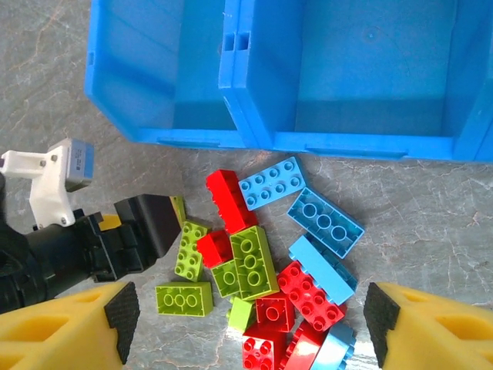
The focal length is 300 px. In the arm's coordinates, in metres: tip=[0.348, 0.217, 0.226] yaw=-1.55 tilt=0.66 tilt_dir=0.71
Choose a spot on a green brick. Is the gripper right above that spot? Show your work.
Green brick: pixel (254, 264)
Spot straight below the gripper: (346, 230)
Error right in the picture: about -0.088 m
Error up in the picture: about -0.037 m
Picture right, in the arm's axes = (cos(yaw), sin(yaw)) = (cos(-1.55), sin(-1.55)) = (0.021, -1.000)
Picture up, in the arm's axes = (-sin(yaw), cos(yaw)) = (1.000, 0.021)
Move = error right * picture right + error up * picture up = -0.088 * (0.021, -1.000) + (-0.037) * (1.000, 0.021) = (-0.039, 0.087) m
Goal = tip + move = (0.348, 0.217) + (-0.039, 0.087) = (0.309, 0.304) m
Distance to move = sqrt((-0.039)^2 + 0.087^2) = 0.095 m
Lined up (within 0.02 m)? 0.095 >= 0.02, so no
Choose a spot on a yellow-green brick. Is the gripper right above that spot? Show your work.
Yellow-green brick: pixel (189, 267)
Spot straight below the gripper: (346, 230)
Error right in the picture: about -0.172 m
Error up in the picture: about -0.051 m
Picture right, in the arm's axes = (cos(yaw), sin(yaw)) = (cos(-1.55), sin(-1.55)) = (0.021, -1.000)
Picture up, in the arm's axes = (-sin(yaw), cos(yaw)) = (1.000, 0.021)
Move = error right * picture right + error up * picture up = -0.172 * (0.021, -1.000) + (-0.051) * (1.000, 0.021) = (-0.055, 0.171) m
Goal = tip + move = (0.348, 0.217) + (-0.055, 0.171) = (0.293, 0.388) m
Distance to move = sqrt((-0.055)^2 + 0.171^2) = 0.180 m
Lined up (within 0.02 m)? 0.180 >= 0.02, so no
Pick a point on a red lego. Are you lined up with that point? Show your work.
Red lego: pixel (322, 314)
Spot straight below the gripper: (346, 230)
Error right in the picture: about -0.022 m
Error up in the picture: about -0.076 m
Picture right, in the arm's axes = (cos(yaw), sin(yaw)) = (cos(-1.55), sin(-1.55)) = (0.021, -1.000)
Picture up, in the arm's axes = (-sin(yaw), cos(yaw)) = (1.000, 0.021)
Move = error right * picture right + error up * picture up = -0.022 * (0.021, -1.000) + (-0.076) * (1.000, 0.021) = (-0.076, 0.020) m
Goal = tip + move = (0.348, 0.217) + (-0.076, 0.020) = (0.272, 0.237) m
Distance to move = sqrt((-0.076)^2 + 0.020^2) = 0.079 m
Lined up (within 0.02 m)? 0.079 >= 0.02, so no
